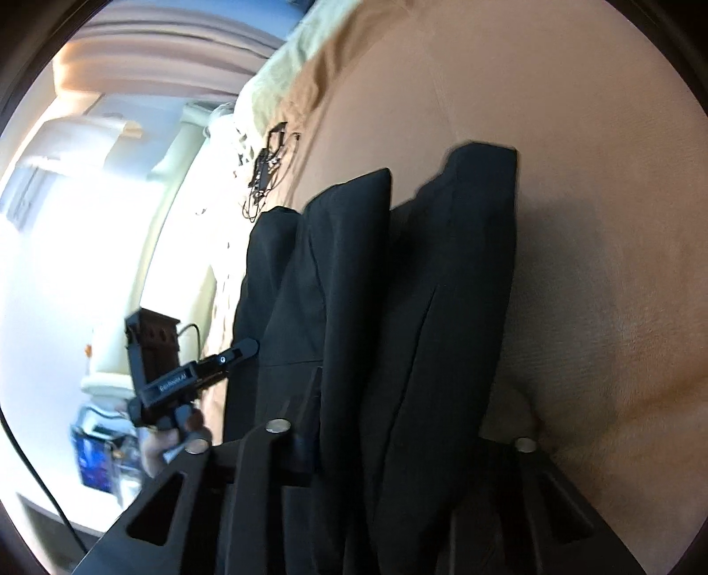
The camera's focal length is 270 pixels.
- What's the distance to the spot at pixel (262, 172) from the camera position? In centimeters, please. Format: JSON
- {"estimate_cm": 76.8}
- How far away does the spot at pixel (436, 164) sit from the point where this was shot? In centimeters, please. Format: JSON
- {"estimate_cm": 18.0}
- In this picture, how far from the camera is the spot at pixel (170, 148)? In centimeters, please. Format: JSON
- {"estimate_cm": 115.5}
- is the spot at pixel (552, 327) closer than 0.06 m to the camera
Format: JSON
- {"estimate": false}
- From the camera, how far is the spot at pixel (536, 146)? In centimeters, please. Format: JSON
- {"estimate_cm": 10.7}
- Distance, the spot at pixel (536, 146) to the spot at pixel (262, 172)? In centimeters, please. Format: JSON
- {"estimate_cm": 84.8}
